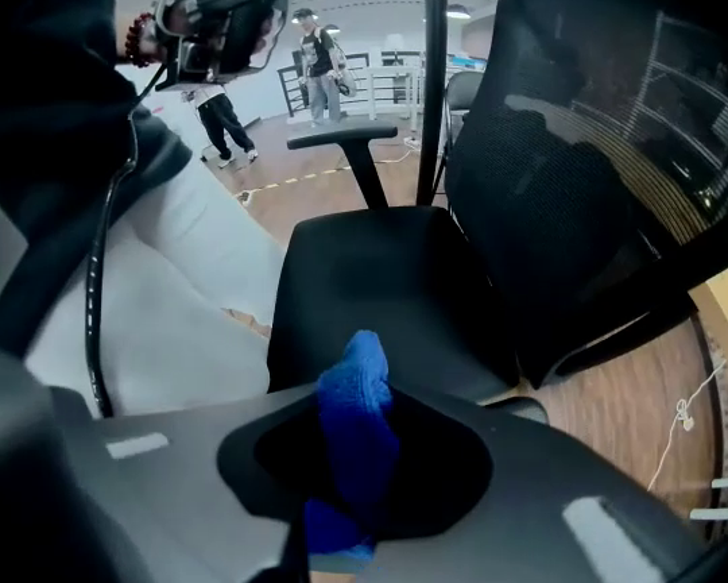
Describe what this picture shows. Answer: A wide-angle view from a gripper shows a blue cloth at its opening in front of an office chair, with someone in light trousers close by on the left and other people standing farther back in the room.
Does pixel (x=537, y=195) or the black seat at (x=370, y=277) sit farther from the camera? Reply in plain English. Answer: The black seat at (x=370, y=277) is further away.
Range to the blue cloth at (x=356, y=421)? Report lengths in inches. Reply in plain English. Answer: Its depth is about 3.0 inches.
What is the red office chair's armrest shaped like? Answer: The office chair is black, not red, and its armrest is T-shaped.
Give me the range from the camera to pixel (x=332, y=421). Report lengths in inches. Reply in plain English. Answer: About 3.0 inches.
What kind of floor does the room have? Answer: The room has a brown wood-look floor.
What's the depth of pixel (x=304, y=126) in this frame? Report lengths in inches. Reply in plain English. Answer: The depth is 99.1 inches.
